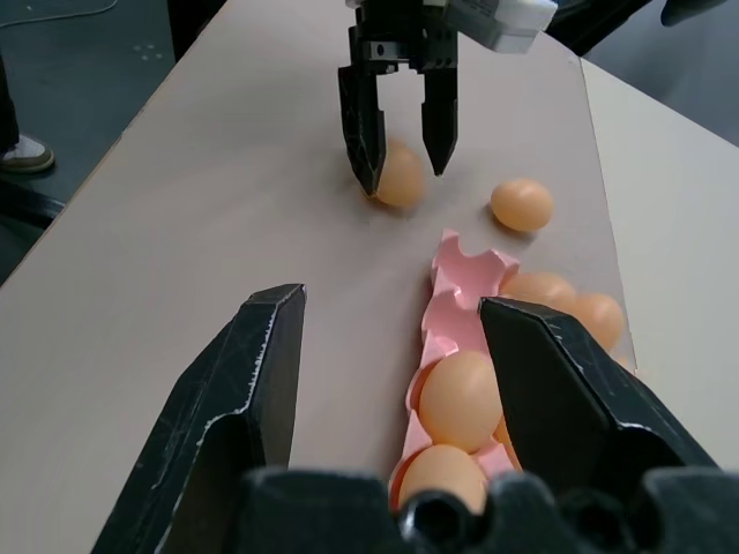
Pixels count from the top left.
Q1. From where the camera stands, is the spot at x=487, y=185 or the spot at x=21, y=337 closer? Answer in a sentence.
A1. The spot at x=21, y=337 is closer to the camera.

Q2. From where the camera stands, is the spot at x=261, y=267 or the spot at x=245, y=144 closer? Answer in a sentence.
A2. The spot at x=261, y=267 is closer to the camera.

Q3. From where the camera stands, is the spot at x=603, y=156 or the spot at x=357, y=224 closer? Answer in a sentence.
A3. The spot at x=357, y=224 is closer to the camera.

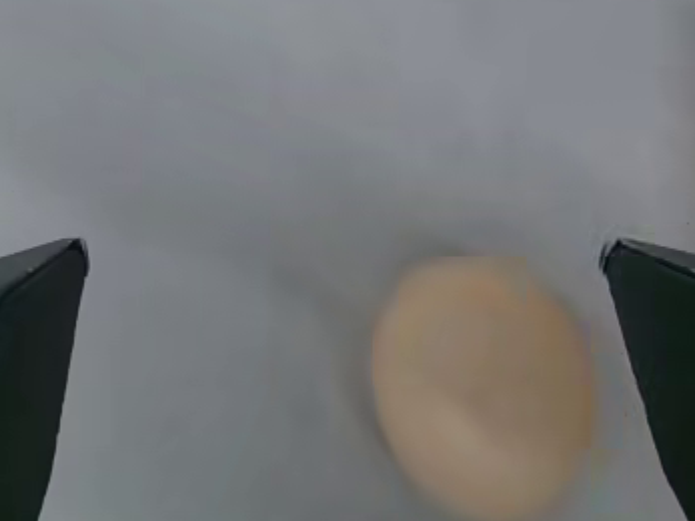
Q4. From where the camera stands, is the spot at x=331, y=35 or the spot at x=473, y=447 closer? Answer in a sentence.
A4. The spot at x=473, y=447 is closer to the camera.

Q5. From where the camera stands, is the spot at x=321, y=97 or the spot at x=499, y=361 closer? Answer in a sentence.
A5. The spot at x=499, y=361 is closer to the camera.

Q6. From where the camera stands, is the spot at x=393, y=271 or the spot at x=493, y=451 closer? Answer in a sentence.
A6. The spot at x=493, y=451 is closer to the camera.

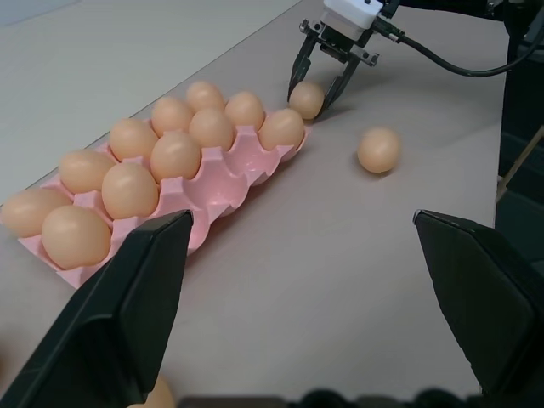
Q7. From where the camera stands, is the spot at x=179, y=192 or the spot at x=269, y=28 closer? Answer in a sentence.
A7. The spot at x=179, y=192 is closer to the camera.

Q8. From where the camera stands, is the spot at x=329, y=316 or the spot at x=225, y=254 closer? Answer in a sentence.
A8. The spot at x=329, y=316 is closer to the camera.

